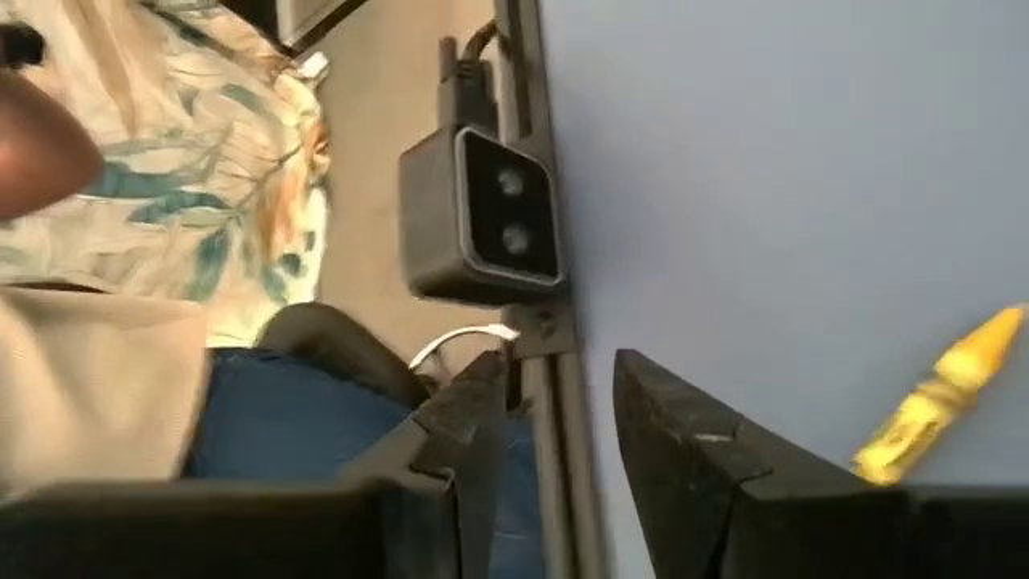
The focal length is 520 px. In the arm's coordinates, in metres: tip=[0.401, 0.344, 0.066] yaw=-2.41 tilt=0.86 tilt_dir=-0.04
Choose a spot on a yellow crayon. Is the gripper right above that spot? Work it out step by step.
Yellow crayon: pixel (970, 362)
Spot straight below the gripper: (672, 380)
Gap right in the picture ≈ 0.067 m
Gap up in the picture ≈ 0.003 m
Picture right, in the arm's axes = (cos(yaw), sin(yaw)) = (cos(-2.41), sin(-2.41)) = (-0.744, -0.668)
Picture up, in the arm's axes = (-sin(yaw), cos(yaw)) = (0.668, -0.744)
Move = gap right * picture right + gap up * picture up = 0.067 * (-0.744, -0.668) + 0.003 * (0.668, -0.744) = (-0.048, -0.047) m
New position = tip + move = (0.401, 0.344) + (-0.048, -0.047) = (0.353, 0.297) m
Length of the move = sqrt((-0.048)^2 + (-0.047)^2) = 0.067 m
Lined up (within 0.02 m)? 0.067 >= 0.02, so no
